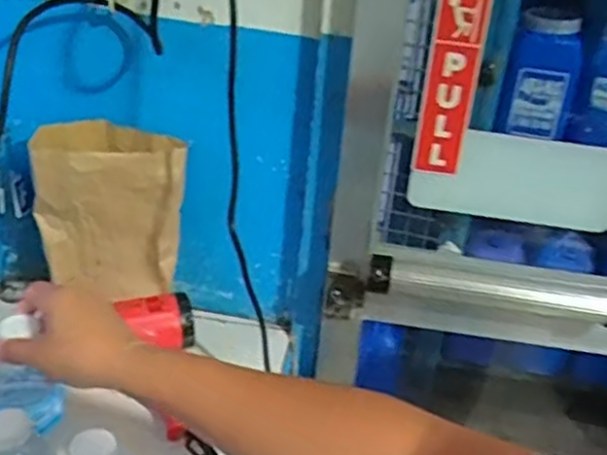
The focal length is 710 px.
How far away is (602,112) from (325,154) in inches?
40.59

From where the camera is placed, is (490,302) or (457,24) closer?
(457,24)

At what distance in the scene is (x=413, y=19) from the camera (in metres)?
1.594

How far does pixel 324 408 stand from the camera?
45.7cm

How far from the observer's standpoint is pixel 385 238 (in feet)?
2.776

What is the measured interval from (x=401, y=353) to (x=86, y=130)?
53.18 inches

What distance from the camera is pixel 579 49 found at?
1525 mm

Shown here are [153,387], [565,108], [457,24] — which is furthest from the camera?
[565,108]

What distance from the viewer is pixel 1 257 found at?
0.956 metres

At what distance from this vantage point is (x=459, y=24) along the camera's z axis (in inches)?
27.48

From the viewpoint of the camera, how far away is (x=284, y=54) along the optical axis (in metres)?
0.771

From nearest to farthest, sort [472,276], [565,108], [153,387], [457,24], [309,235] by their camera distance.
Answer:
[153,387], [457,24], [472,276], [309,235], [565,108]

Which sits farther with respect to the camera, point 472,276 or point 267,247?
point 267,247

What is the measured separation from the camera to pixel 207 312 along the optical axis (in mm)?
957

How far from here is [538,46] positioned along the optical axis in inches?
60.09

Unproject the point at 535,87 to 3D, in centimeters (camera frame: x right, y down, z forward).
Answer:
(52.1, -31.6, 156.9)

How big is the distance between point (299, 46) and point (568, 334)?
0.452 meters

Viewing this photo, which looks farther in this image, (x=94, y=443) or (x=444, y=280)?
(x=444, y=280)

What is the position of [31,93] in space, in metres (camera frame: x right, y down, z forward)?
(-0.322, -0.158, 0.850)

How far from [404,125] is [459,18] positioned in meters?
0.973

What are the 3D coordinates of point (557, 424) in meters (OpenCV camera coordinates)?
(0.749, 0.580, 2.053)

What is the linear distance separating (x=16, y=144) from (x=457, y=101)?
52.6 centimetres

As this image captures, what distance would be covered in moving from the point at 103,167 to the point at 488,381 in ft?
4.982
